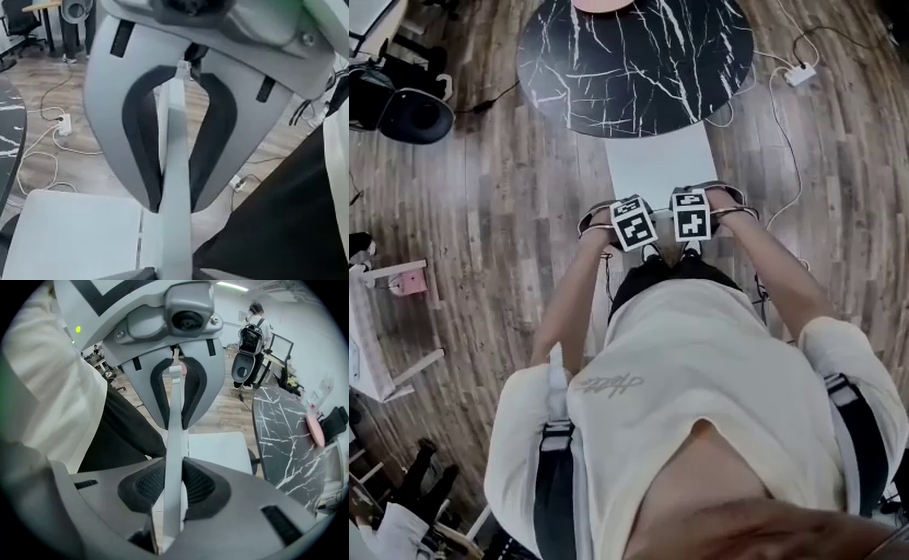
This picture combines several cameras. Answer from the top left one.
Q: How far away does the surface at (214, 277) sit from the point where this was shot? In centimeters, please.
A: 5.9 centimeters, roughly.
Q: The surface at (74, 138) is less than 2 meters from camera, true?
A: Yes
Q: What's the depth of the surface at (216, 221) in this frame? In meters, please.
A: I'd say 0.982 meters.
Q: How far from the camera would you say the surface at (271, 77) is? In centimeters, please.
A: It's about 9.6 centimeters away.
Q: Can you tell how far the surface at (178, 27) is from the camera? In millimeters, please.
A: I'd estimate 89 millimeters.
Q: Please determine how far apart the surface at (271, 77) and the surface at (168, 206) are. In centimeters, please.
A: I get 9.3 centimeters.
